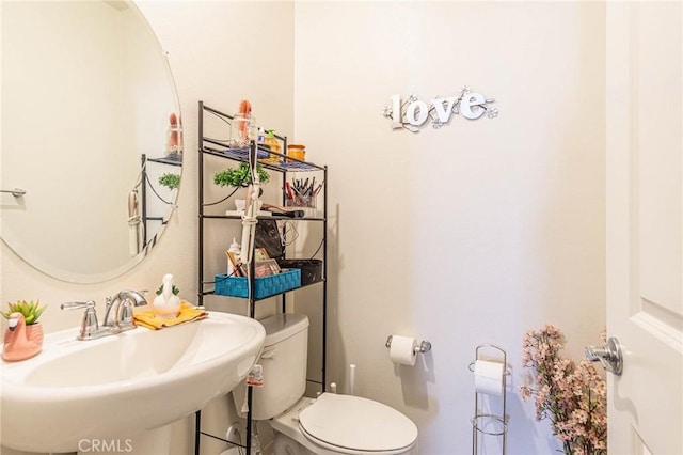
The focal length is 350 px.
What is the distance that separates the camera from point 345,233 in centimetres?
179

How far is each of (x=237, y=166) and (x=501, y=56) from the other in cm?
120

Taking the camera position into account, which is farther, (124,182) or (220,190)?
(220,190)

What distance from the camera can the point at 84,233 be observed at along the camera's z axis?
3.14 ft

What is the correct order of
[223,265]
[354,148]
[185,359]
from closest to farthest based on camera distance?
[185,359] < [223,265] < [354,148]

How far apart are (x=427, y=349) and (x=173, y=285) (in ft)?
3.62

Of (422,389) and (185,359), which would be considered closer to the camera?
(185,359)

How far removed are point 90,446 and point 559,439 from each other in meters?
1.43

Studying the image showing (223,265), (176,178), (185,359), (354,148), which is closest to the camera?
(185,359)

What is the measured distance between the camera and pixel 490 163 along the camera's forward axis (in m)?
1.51

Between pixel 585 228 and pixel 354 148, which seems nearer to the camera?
pixel 585 228

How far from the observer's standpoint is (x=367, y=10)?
1.74m

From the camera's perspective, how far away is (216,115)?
1.37m

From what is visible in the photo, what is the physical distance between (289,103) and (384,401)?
158 cm

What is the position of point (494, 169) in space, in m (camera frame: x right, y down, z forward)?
(0.65, -0.25, 1.51)

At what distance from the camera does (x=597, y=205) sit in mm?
1354

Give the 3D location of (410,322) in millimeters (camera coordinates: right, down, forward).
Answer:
(321, 440, 1646)

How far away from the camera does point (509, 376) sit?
4.81 ft

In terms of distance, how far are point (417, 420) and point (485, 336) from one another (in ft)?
1.67

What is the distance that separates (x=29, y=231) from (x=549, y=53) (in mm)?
1819

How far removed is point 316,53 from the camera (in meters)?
1.87

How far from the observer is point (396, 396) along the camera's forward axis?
168 cm

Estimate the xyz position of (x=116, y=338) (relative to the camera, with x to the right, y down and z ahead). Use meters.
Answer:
(-0.57, 0.28, 0.89)
